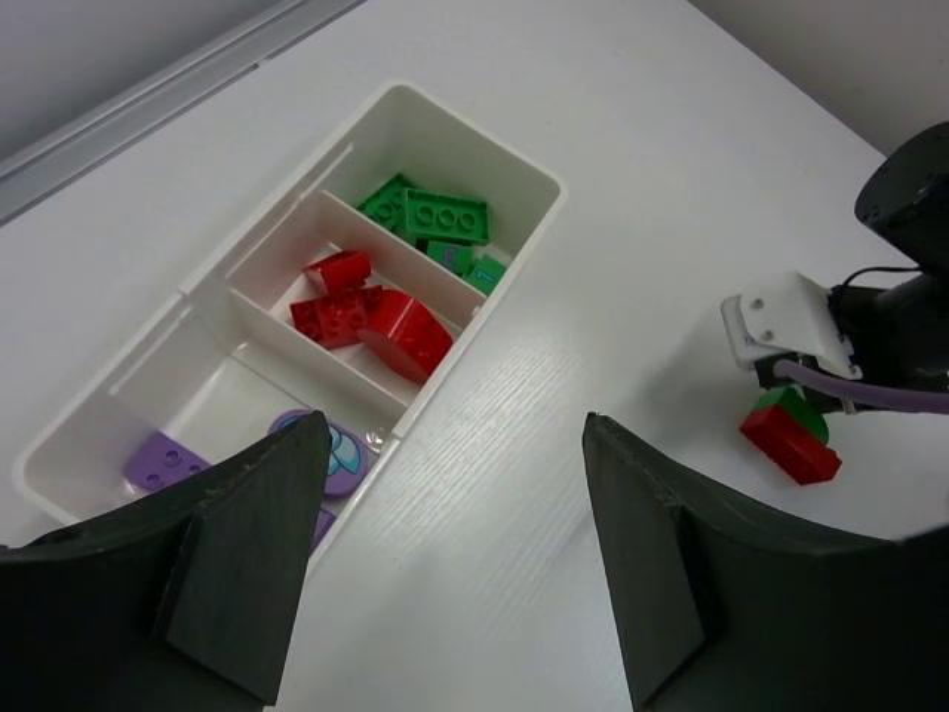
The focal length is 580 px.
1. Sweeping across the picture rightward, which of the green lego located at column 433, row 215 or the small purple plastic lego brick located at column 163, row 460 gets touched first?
the small purple plastic lego brick
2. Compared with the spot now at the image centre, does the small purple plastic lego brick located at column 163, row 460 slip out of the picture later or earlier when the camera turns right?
earlier
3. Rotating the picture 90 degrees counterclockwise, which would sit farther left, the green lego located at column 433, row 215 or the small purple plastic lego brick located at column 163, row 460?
the green lego
